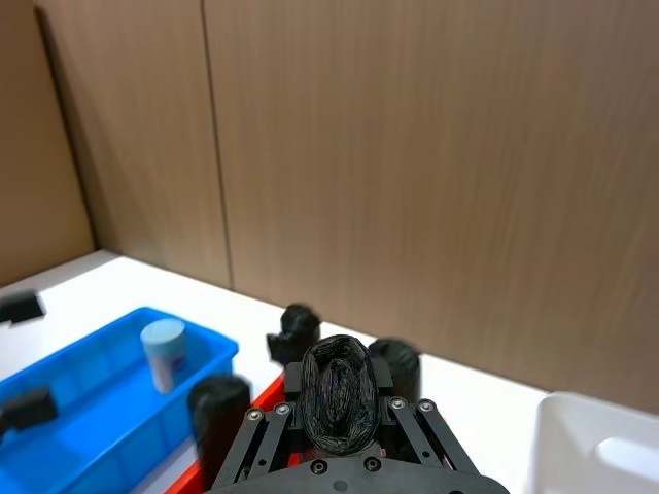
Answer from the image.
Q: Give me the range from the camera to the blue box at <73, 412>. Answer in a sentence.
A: In camera coordinates, the blue box at <73, 412> has a depth of 46.8 cm.
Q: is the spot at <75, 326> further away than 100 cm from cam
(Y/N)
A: N
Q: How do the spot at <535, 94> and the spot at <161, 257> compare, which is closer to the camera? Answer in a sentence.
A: Between the spot at <535, 94> and the spot at <161, 257>, the one that comes first in depth is the spot at <535, 94>.
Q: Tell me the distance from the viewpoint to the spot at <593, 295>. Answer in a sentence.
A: In camera coordinates, the spot at <593, 295> has a depth of 44.6 cm.
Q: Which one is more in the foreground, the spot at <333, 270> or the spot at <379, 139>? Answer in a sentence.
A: In the depth comparison of the spot at <333, 270> and the spot at <379, 139>, the closer one is the spot at <379, 139>.
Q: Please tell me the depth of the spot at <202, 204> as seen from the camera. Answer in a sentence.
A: The z-distance from the camera to the spot at <202, 204> is 68.9 cm.
